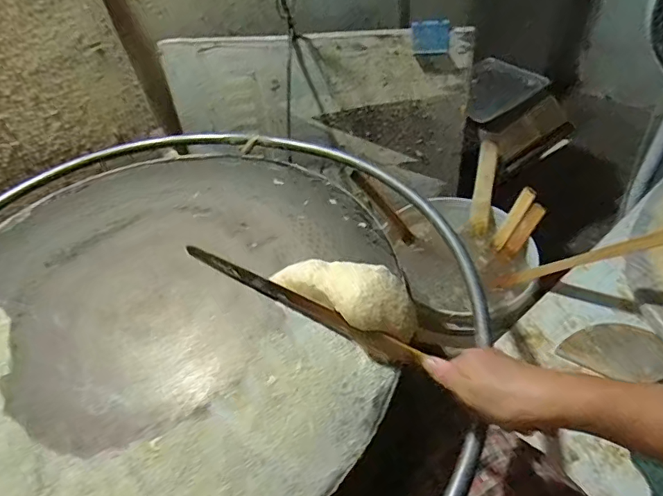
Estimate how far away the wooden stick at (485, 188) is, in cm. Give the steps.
Endpoints: (487, 139), (480, 237)
Actual size ≈ 19.0 cm
Size in the image = √((487 - 480)² + (237 - 139)²) = 98 px
Focal length ≈ 480 px
Depth = focal length · actual size / size in the image = 480 · 19.0 / 98 = 93.1 cm
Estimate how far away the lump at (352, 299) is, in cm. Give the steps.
Endpoints: (282, 268), (411, 340)
Actual size ≈ 16.3 cm
Size in the image = √((411 - 282)² + (340 - 268)²) = 148 px
Depth = focal length · actual size / size in the image = 480 · 16.3 / 148 = 52.9 cm
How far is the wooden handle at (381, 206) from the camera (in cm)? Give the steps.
Endpoints: (353, 170), (413, 243)
Actual size ≈ 18.0 cm
Size in the image = √((413 - 353)² + (243 - 170)²) = 94 px
Depth = focal length · actual size / size in the image = 480 · 18.0 / 94 = 91.9 cm
